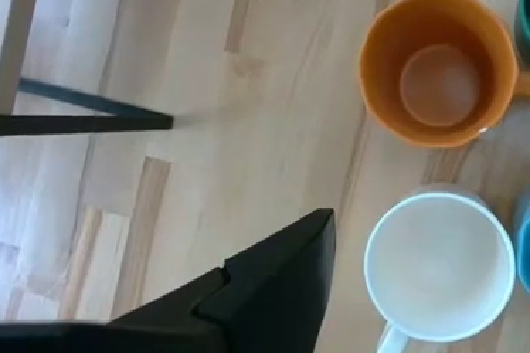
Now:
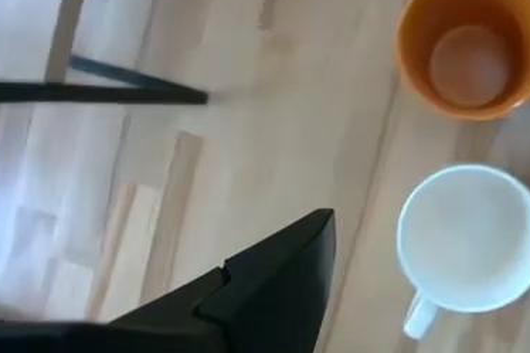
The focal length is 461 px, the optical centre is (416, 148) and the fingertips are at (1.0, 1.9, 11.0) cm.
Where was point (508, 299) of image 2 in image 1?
[479, 327]
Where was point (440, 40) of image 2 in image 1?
[408, 61]
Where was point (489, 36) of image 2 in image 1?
[458, 55]
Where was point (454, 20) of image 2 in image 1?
[421, 41]
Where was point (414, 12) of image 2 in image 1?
[376, 37]
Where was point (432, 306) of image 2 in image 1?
[402, 337]
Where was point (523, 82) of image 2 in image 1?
[493, 103]
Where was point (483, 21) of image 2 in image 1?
[452, 41]
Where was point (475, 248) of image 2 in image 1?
[445, 275]
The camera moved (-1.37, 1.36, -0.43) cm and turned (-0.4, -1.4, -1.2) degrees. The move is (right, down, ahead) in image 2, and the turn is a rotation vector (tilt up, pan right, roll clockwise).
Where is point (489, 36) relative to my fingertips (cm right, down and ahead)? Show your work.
Match in image 1: (458, 55)
Lens distortion: small
Corrected for the turn = (458, 55) rotated by (0.4, 1.4, 1.2) degrees = (471, 52)
Parallax in x = 471 − 489 = -18 px
Pixels from centre = 471 − 416 = 55 px
Depth = (focal length × move right − pixels from centre × move ahead) / parallax = (461 × (-1.37) − 55 × (-0.43)) / (-18) = (-631.57 − (-23.65)) / (-18) = -607.92 / (-18) = 33.8 cm
Right of the camera = (x − centre x) × depth / focal length = (489 − 416) × 33.8 / 461 = 5.4 cm
Down from the camera = (y − centre y) × depth / focal length = (36 − 148) × 33.8 / 461 = -8.2 cm
Offset = (right, down, depth) − fingertips = (5.4, -8.2, 33.8) − (1.0, 1.9, 11.0) = (4.4, -10.1, 22.8) cm
If I closed now, would that point be between the fingertips? no
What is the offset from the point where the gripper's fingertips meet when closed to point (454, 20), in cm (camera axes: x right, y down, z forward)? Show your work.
Match in image 1: (421, 41)
Lens distortion: small
Corrected for the turn = (421, 41) rotated by (0.4, 1.4, 1.2) degrees = (435, 38)
Parallax in x = 435 − 454 = -19 px
Pixels from centre = 435 − 416 = 19 px
Depth = (focal length × move right − pixels from centre × move ahead) / parallax = (461 × (-1.37) − 19 × (-0.43)) / (-19) = (-631.57 − (-8.17)) / (-19) = -623.4 / (-19) = 32.8 cm
Right of the camera = (x − centre x) × depth / focal length = (454 − 416) × 32.8 / 461 = 2.7 cm
Down from the camera = (y − centre y) × depth / focal length = (20 − 148) × 32.8 / 461 = -9.1 cm
Offset = (right, down, depth) − fingertips = (2.7, -9.1, 32.8) − (1.0, 1.9, 11.0) = (1.7, -11.0, 21.8) cm
If I closed now, would that point be between the fingertips? no
